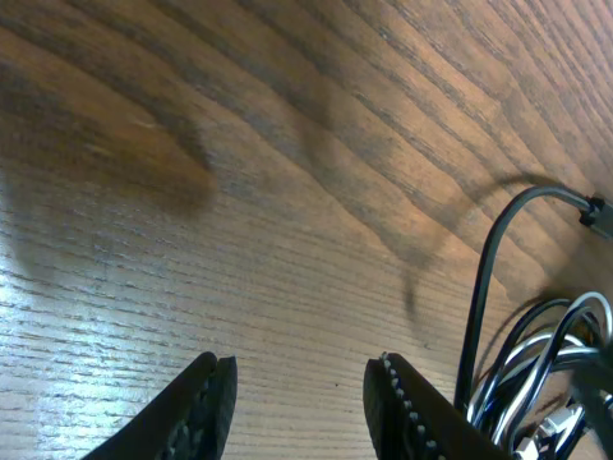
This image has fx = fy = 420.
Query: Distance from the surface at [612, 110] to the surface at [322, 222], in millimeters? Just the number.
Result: 157
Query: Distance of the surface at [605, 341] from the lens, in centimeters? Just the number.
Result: 27.2
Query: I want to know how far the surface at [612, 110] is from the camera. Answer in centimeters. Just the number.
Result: 19.3
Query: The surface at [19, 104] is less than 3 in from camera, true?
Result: No
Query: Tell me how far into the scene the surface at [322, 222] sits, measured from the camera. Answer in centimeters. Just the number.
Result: 14.0
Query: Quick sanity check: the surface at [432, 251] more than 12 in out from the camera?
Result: No
